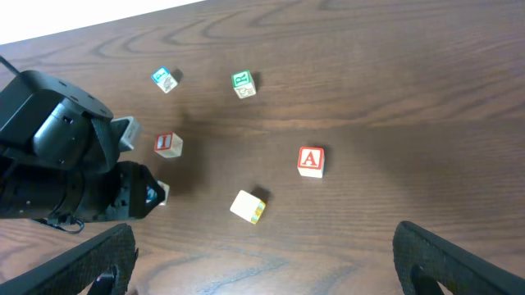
Edge to edge, how wide is the cube near [310, 164] (inches)?

about 1.3 inches

Find the depth of the cube near [310, 164]. (in inches)

about 13.3 inches

